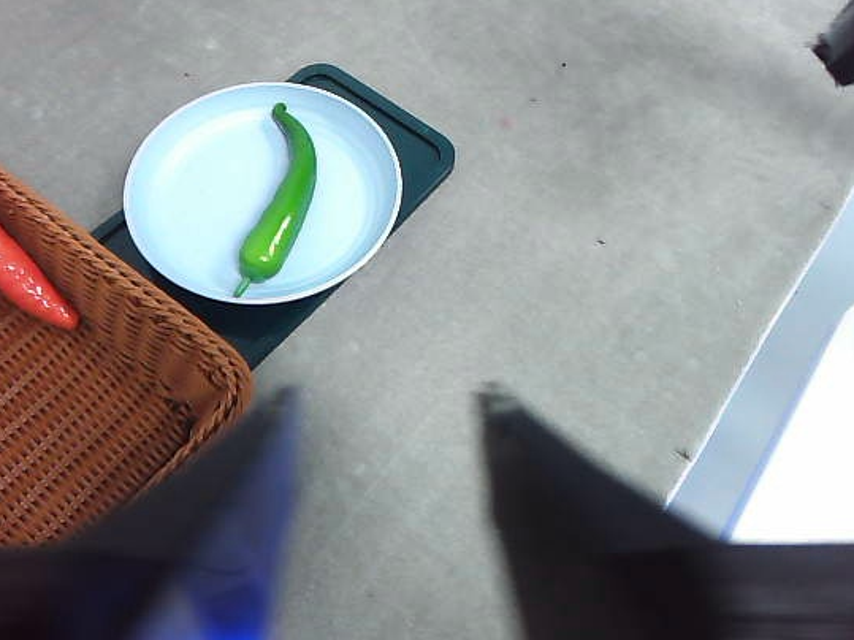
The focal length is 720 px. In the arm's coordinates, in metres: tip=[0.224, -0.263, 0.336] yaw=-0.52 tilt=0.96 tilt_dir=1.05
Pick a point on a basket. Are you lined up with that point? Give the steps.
Basket: at (16, 426)
Spot straight below the gripper: below the image
Gap right in the image ≈ -0.229 m
Gap up in the image ≈ 0.116 m
Image right, in the arm's axes = (cos(yaw), sin(yaw)) = (cos(-0.52), sin(-0.52)) = (0.868, -0.497)
Image up, in the arm's axes = (-sin(yaw), cos(yaw)) = (0.497, 0.868)
Move = gap right × image right + gap up × image up = -0.229 × (0.868, -0.497) + 0.116 × (0.497, 0.868) = (-0.141, 0.215) m
Goal = tip + move = (0.224, -0.263) + (-0.141, 0.215) = (0.083, -0.048) m
Distance to move = √((-0.141)² + 0.215²) = 0.257 m
Lined up (within 0.02 m)? 0.257 ≥ 0.02, so no
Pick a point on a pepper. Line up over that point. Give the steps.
Pepper: at (266, 249)
Spot straight below the gripper: below the image
Gap right in the image ≈ -0.085 m
Gap up in the image ≈ 0.236 m
Image right, in the arm's axes = (cos(yaw), sin(yaw)) = (cos(-0.52), sin(-0.52)) = (0.868, -0.497)
Image up, in the arm's axes = (-sin(yaw), cos(yaw)) = (0.497, 0.868)
Move = gap right × image right + gap up × image up = -0.085 × (0.868, -0.497) + 0.236 × (0.497, 0.868) = (0.044, 0.247) m
Goal = tip + move = (0.224, -0.263) + (0.044, 0.247) = (0.268, -0.016) m
Distance to move = √(0.044² + 0.247²) = 0.251 m
Lined up to begin with (within 0.02 m)? 0.251 ≥ 0.02, so no
